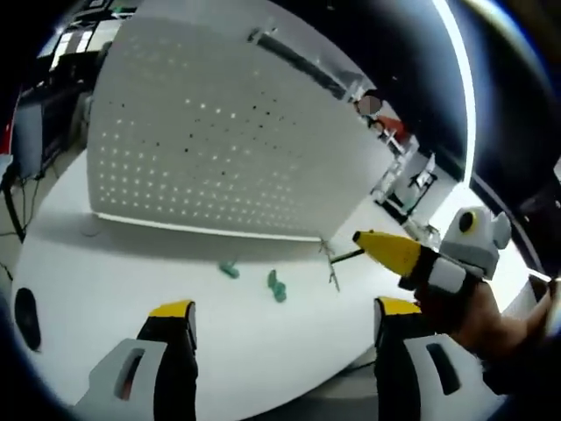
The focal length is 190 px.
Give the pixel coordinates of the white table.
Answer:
[105,281]

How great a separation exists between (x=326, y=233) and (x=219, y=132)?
1.546 feet

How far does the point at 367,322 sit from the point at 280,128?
20.53 inches

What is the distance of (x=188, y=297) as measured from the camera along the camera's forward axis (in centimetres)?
26.4

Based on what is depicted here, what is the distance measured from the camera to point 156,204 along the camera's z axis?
300mm

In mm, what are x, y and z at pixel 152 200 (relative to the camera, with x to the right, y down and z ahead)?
(-247, -27, 289)

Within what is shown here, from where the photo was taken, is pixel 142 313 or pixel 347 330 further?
pixel 347 330

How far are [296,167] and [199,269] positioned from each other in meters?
0.28

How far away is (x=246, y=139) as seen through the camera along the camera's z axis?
0.967 ft

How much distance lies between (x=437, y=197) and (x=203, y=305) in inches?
223.32

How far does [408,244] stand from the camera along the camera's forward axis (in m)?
0.11

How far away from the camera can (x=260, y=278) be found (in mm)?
382

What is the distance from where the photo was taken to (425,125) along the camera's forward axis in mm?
2883

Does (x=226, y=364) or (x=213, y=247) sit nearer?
(x=226, y=364)

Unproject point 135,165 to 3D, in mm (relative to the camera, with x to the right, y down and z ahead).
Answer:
(-247, -82, 232)

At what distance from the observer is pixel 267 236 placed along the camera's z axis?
1.632 feet

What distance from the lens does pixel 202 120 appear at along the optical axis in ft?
0.79

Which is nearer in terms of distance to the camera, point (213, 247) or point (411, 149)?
point (213, 247)
